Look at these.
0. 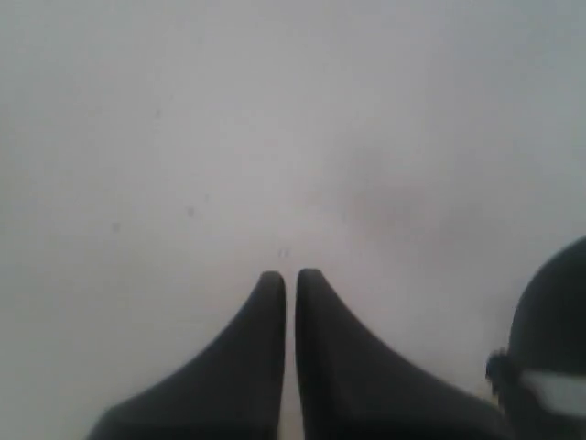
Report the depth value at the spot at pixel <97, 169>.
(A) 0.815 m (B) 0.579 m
B

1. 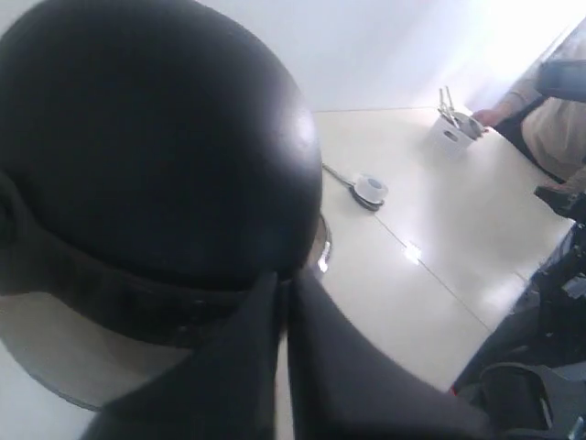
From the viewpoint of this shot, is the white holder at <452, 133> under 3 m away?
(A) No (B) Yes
B

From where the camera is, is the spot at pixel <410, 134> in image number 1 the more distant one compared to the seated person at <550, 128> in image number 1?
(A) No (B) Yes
A

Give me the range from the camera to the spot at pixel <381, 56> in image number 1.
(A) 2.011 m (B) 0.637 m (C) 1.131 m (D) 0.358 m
C

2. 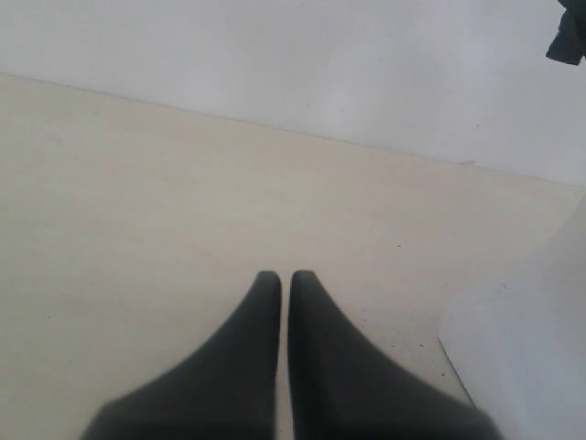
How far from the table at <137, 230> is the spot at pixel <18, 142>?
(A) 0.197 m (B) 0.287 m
A

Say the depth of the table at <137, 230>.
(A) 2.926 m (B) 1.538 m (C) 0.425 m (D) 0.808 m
C

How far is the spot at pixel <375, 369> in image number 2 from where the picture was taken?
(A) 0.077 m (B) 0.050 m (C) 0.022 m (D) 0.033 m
A

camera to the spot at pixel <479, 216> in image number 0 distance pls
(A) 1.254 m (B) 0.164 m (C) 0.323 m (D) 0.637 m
D

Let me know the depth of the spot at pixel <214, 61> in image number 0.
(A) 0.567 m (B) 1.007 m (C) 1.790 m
A

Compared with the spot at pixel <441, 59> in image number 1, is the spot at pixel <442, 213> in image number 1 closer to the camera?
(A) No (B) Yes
B

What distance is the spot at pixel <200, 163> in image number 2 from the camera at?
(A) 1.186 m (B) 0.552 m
B

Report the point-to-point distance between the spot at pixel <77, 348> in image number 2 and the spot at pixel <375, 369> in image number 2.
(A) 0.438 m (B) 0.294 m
B

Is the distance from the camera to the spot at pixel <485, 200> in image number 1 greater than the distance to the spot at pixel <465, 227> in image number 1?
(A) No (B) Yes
B

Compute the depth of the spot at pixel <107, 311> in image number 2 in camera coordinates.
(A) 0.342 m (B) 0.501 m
A

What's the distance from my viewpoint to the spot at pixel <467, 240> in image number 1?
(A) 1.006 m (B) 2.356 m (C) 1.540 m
A

